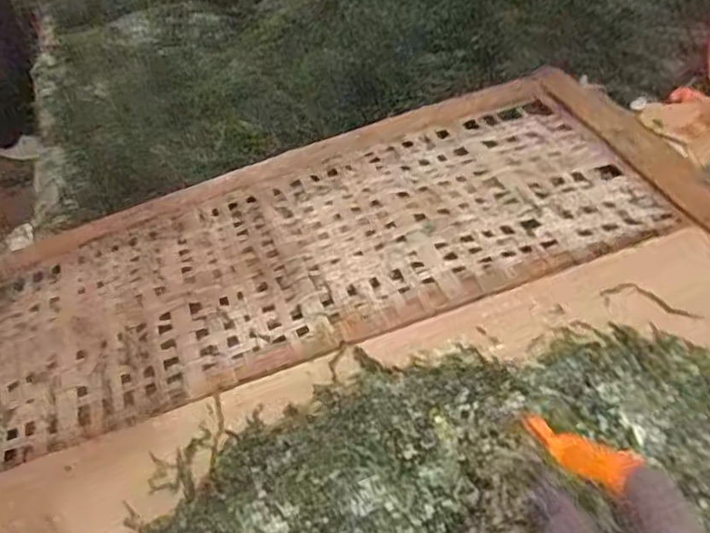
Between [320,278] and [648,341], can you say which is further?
[320,278]

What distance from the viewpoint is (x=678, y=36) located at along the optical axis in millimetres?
892

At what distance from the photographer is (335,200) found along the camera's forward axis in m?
0.736

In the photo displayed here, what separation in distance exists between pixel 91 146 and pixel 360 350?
68.7cm

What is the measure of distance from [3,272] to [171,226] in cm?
21.7

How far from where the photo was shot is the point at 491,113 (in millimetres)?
830

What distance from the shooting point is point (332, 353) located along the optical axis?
0.561 meters

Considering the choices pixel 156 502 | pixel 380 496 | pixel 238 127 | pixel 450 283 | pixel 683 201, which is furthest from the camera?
pixel 238 127

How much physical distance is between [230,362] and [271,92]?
1.528ft

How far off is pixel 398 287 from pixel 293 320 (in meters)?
0.102

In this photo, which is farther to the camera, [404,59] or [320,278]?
[404,59]

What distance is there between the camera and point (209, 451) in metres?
0.507

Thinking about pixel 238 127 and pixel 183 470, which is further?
pixel 238 127

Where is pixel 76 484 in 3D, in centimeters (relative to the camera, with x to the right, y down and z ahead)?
(-22.4, 17.6, 50.6)

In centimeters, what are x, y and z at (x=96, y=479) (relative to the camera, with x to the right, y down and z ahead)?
(-20.8, 17.1, 50.6)

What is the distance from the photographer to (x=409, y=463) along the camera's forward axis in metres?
0.423

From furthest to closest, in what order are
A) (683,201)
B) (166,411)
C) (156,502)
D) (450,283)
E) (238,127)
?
(238,127) → (683,201) → (450,283) → (166,411) → (156,502)

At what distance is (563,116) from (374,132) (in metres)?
0.223

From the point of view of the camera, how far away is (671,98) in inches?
33.12

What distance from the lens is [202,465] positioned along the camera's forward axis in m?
0.499

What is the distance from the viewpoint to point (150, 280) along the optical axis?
68.6cm

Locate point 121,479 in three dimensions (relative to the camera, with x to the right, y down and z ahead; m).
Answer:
(-0.185, 0.170, 0.502)

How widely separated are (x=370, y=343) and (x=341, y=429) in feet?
0.372
